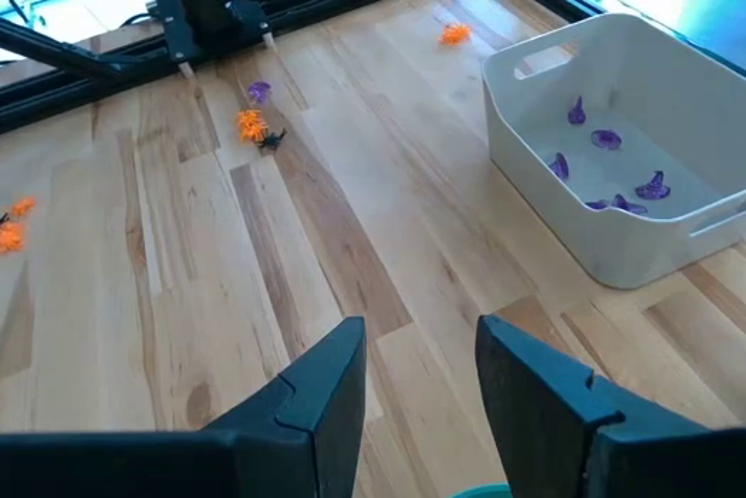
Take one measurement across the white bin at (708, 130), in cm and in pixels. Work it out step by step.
Actual size ≈ 20.2 cm
Opposite edges: (551, 32), (742, 236)
Size in pixels = sqrt((742 - 551)^2 + (236 - 32)^2) = 279 px
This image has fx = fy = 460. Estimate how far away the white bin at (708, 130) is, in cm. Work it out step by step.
Distance = focal length * actual size / size in pixels = 460 * 20.2 / 279 = 33.3 cm
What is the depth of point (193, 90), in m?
0.538
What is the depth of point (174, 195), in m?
0.432
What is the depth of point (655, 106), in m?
0.369
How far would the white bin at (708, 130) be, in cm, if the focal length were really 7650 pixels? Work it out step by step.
Distance = focal length * actual size / size in pixels = 7650 * 20.2 / 279 = 553.9 cm
